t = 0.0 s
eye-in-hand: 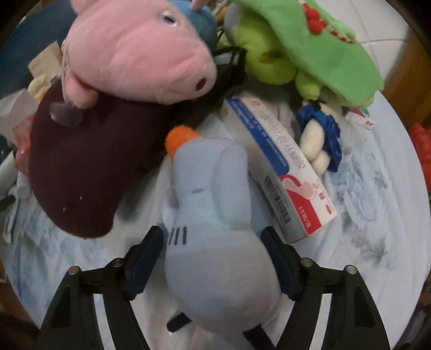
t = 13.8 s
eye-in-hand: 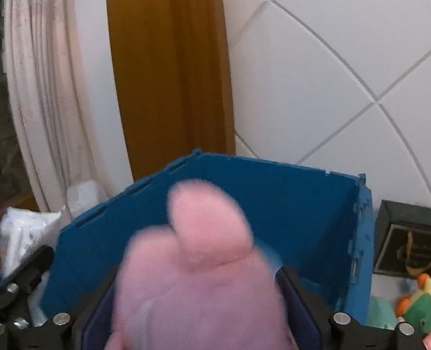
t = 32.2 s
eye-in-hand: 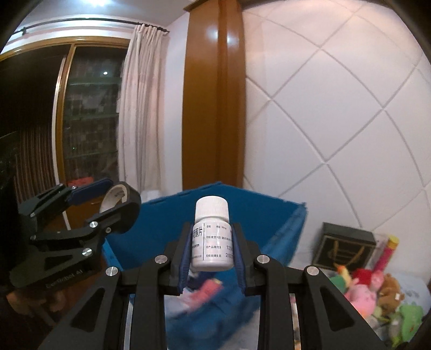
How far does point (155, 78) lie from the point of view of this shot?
about 1.321 m
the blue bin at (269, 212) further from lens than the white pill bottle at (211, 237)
yes
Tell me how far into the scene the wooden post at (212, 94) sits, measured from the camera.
about 0.817 m
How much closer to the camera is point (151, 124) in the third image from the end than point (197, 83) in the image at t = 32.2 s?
0.772 m
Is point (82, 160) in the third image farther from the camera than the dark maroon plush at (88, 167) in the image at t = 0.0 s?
yes
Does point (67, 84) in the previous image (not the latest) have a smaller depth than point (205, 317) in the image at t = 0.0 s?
no
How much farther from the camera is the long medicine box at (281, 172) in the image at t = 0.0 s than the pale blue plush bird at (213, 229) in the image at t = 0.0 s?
about 0.042 m
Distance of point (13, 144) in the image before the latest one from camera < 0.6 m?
no
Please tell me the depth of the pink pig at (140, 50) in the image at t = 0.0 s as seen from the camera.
about 0.056 m
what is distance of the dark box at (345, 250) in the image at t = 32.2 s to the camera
about 0.478 m
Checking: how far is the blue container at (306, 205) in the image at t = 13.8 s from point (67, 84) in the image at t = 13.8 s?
about 1.364 m
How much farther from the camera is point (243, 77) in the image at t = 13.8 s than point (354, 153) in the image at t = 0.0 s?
0.578 m
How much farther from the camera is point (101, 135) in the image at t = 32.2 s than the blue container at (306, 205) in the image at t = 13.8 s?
0.814 m
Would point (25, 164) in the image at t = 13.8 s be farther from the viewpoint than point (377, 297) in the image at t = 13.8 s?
yes
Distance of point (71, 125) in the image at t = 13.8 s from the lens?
about 1.231 m
